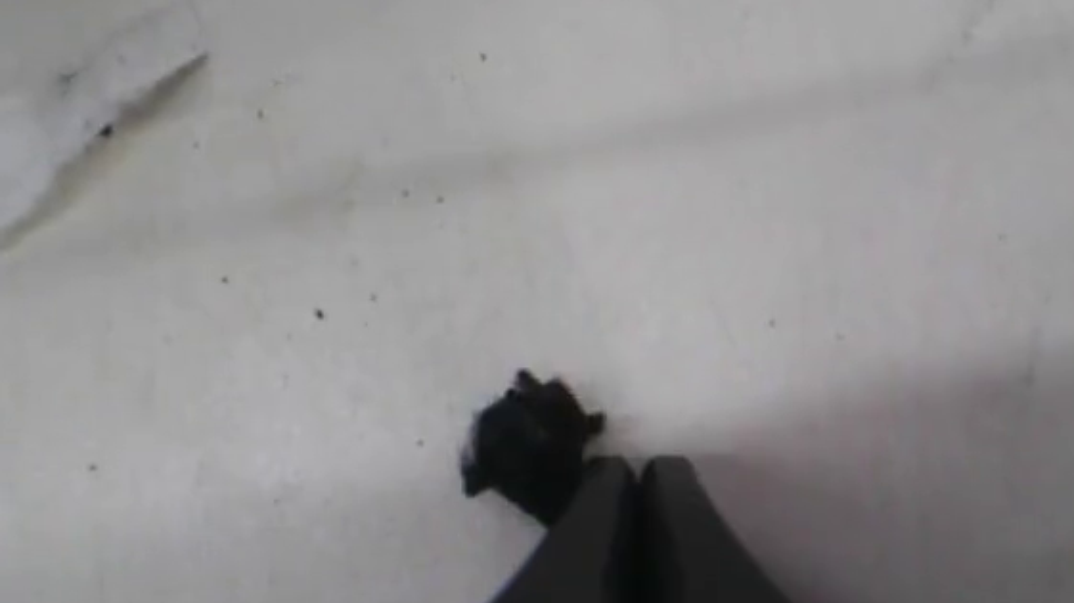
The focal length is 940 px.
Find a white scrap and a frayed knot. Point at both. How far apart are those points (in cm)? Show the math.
White scrap: pixel (77, 100), depth ≈ 14.2 cm
Frayed knot: pixel (527, 439), depth ≈ 12.4 cm
Gap in the image plane ≈ 8.4 cm
Depth gap = 14.2 - 12.4 = 1.8 cm
Total distance = sqrt(gap in the image plane^2 + depth gap^2) = sqrt(8.4^2 + 1.8^2) = 8.6 cm
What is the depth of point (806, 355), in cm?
13.4
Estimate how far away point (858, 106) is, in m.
0.14
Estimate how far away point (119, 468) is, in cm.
13.2
